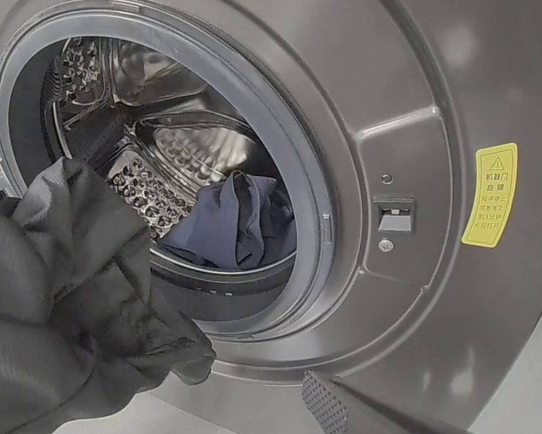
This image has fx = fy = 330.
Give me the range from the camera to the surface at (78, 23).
roughly 15.2 centimeters
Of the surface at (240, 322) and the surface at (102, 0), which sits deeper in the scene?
the surface at (240, 322)
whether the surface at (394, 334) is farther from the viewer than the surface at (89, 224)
yes
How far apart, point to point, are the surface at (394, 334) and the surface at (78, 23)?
roughly 28.6 centimeters
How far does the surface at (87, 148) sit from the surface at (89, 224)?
roughly 35.7 centimeters
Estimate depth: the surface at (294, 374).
roughly 31.5 centimeters
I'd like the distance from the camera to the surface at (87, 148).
roughly 43.8 centimeters
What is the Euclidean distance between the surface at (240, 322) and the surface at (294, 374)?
roughly 7.7 centimeters
